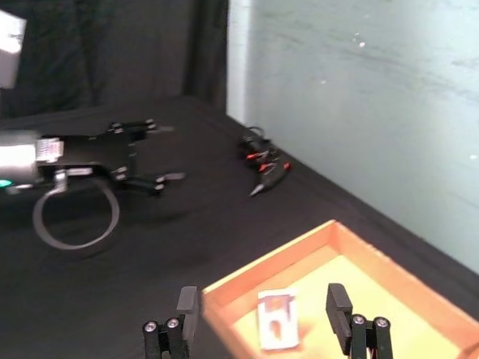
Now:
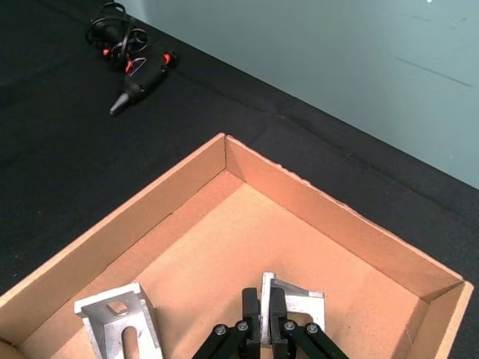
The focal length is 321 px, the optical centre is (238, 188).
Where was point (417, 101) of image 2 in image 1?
[463, 226]
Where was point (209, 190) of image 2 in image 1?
[317, 254]
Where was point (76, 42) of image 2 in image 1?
[223, 145]
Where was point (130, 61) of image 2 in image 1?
[264, 164]
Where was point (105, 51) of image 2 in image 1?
[249, 156]
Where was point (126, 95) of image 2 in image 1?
[262, 185]
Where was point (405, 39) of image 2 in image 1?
[454, 178]
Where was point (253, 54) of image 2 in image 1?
[328, 167]
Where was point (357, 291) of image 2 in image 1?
[416, 336]
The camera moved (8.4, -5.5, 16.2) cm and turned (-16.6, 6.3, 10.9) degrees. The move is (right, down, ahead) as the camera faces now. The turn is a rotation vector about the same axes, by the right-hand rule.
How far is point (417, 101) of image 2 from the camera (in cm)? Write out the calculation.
Match in image 1: (463, 226)
Lens distortion: small
Corrected for the turn = (463, 226) rotated by (16.6, -6.3, -10.9) degrees = (413, 95)
Parallax in y = 95 - 101 = -6 px, too small to triangulate
Estimated depth ≈ 54.1 cm
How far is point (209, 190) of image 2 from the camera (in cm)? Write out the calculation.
Match in image 1: (317, 254)
Lens distortion: small
Corrected for the turn = (317, 254) rotated by (16.6, -6.3, -10.9) degrees = (282, 148)
Parallax in x = 282 - 209 = 73 px
Pixels from centre = 282 - 238 = 44 px
Depth = (focal length · move right - pixels from centre · move ahead) / parallax = (321 · 8.4 - 44 · 16.2) / 73 = (2696.4 - 712.8) / 73 = 1983.6 / 73 = 27.2 cm
